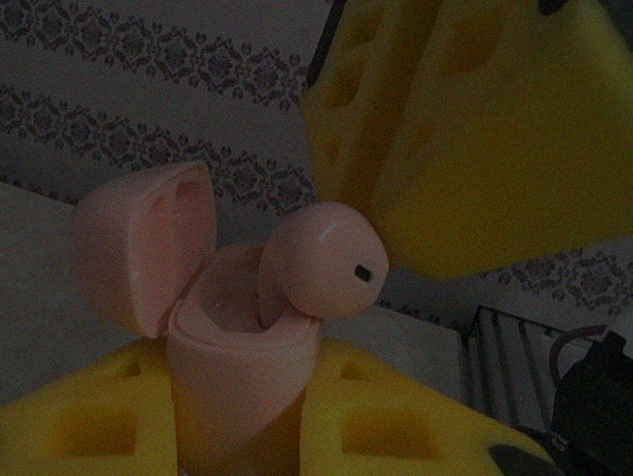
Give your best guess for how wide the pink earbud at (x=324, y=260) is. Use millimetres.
About 18 mm

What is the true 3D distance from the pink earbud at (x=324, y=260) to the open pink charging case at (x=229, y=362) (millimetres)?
About 17 mm

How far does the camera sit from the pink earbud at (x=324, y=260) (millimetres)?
About 77 mm

